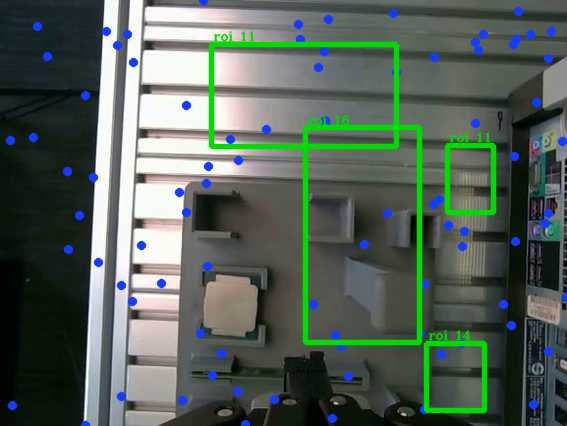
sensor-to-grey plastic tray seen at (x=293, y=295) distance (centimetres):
33
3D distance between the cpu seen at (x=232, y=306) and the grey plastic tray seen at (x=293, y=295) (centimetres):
5
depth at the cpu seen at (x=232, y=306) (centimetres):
32
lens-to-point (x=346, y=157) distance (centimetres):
35
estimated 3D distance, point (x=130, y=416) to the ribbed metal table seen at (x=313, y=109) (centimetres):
31
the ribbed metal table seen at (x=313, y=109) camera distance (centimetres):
35
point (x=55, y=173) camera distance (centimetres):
122
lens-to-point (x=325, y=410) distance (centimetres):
11
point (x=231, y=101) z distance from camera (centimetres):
35
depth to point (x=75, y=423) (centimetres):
116
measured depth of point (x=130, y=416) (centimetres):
34
